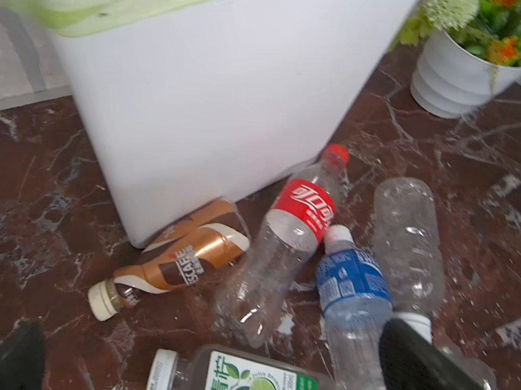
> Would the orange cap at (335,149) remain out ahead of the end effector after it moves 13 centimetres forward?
Yep.
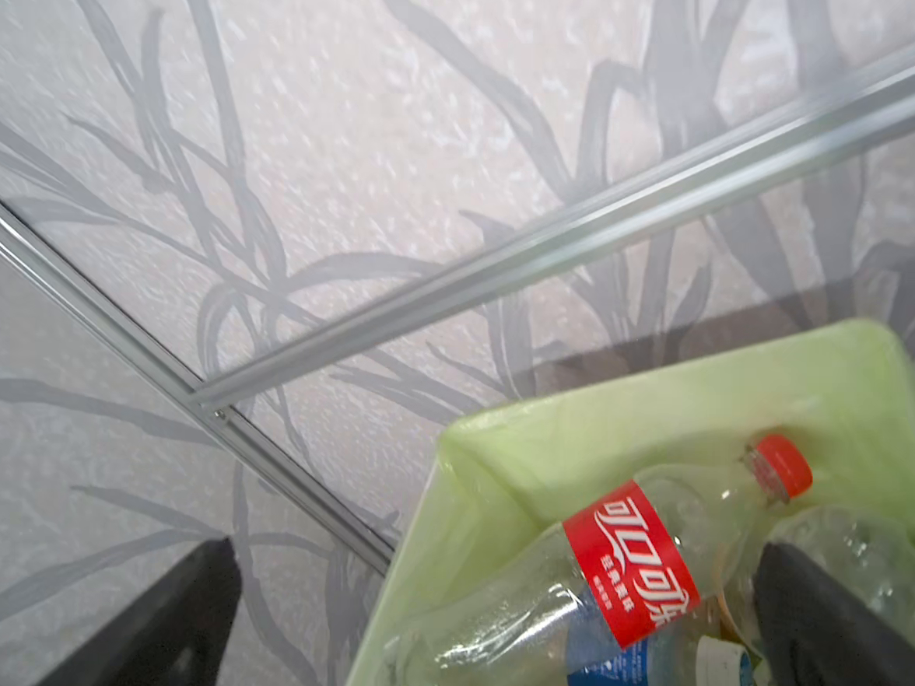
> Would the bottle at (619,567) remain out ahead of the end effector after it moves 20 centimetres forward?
Nope.
